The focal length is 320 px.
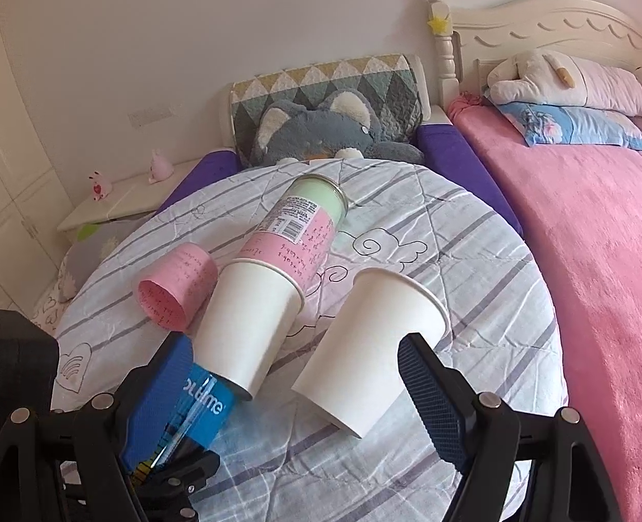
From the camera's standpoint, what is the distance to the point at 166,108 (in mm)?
1194

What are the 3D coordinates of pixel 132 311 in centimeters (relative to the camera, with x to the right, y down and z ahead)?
(-20.7, 5.7, 30.3)

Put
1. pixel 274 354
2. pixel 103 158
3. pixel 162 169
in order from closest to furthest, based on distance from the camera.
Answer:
pixel 274 354 < pixel 162 169 < pixel 103 158

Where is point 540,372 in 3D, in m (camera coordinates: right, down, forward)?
(0.159, 0.079, 0.177)

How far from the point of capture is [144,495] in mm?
99

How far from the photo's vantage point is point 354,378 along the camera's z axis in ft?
0.513

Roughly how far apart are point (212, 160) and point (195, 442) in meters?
1.007

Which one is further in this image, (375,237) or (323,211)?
(375,237)

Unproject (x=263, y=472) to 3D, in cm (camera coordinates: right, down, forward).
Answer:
(-3.3, 13.4, 16.7)

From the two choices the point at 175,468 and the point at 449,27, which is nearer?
the point at 175,468

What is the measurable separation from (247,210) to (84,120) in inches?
61.51

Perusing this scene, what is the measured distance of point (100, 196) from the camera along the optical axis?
1345mm

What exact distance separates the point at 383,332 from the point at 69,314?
1.288 feet

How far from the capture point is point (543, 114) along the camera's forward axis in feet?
2.382

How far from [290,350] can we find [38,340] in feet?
0.616

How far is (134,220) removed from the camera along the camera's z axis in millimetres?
1103

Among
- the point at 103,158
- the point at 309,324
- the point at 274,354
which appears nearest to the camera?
the point at 274,354

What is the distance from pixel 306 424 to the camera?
7.49 inches

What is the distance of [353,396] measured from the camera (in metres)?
0.152

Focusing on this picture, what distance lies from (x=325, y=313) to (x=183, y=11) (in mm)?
1338

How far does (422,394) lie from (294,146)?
3.014 ft

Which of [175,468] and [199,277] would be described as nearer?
[175,468]

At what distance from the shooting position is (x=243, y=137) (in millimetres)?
1054
